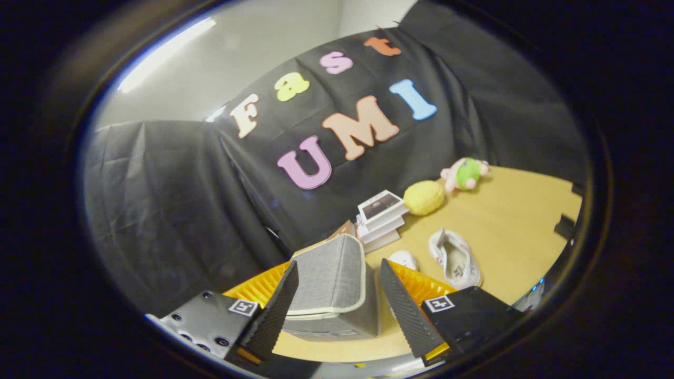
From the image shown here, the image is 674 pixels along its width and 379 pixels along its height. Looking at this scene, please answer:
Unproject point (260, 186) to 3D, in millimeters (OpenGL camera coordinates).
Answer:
(-543, 80, -1079)

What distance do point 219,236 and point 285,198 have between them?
52.2cm

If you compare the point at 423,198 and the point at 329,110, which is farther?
the point at 329,110

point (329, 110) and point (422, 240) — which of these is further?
point (329, 110)

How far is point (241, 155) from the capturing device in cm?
105.5

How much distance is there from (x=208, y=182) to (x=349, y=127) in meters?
0.950

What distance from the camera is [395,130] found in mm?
881

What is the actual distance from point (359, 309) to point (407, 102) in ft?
3.587

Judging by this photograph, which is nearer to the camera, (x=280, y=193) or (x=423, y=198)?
(x=423, y=198)

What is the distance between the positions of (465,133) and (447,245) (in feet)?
2.862

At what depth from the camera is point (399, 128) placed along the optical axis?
2.867ft

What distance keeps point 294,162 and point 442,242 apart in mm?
955

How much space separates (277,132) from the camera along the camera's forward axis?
1008 millimetres

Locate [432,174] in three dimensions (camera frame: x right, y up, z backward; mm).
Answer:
(526, 144, -886)

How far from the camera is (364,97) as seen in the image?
85.9cm

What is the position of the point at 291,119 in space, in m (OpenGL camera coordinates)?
(-0.315, 0.565, -0.970)

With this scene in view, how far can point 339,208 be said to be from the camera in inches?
41.80

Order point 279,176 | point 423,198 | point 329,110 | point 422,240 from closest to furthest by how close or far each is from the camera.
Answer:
point 422,240
point 423,198
point 329,110
point 279,176

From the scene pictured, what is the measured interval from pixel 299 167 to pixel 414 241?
32.48 inches

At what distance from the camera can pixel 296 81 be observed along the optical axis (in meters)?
0.891

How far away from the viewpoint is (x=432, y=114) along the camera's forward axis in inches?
31.48

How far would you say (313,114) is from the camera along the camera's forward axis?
0.940 metres

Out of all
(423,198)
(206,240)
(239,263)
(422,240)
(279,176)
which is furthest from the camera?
(279,176)
